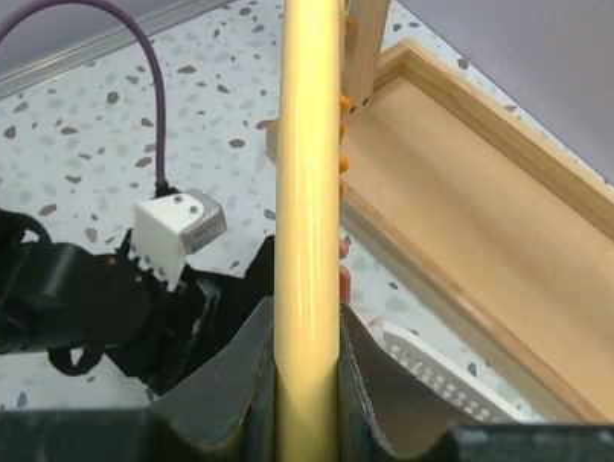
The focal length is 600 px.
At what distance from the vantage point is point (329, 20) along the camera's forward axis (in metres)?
0.120

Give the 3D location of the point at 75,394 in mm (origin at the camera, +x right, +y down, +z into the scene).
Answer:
(-219, 154, 563)

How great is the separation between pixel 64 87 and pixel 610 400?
721 millimetres

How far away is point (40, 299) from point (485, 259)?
47.5 centimetres

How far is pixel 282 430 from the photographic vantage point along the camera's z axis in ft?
0.321

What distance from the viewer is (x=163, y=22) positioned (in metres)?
0.849

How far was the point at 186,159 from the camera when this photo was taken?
713 millimetres

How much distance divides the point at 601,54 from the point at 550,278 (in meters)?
0.252

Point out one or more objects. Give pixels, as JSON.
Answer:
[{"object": "hanger bar", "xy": [313, 139]}]

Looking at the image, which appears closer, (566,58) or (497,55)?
(566,58)

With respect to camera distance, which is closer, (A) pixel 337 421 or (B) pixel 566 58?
(A) pixel 337 421

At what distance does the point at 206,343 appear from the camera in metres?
0.471

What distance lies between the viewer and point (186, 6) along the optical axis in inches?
34.27

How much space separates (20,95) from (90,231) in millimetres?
231

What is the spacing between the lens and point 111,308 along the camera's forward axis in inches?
13.94

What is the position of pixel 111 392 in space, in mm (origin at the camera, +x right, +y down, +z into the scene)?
(-185, 153, 566)

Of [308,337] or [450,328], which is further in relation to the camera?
[450,328]

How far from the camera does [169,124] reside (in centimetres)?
73.9
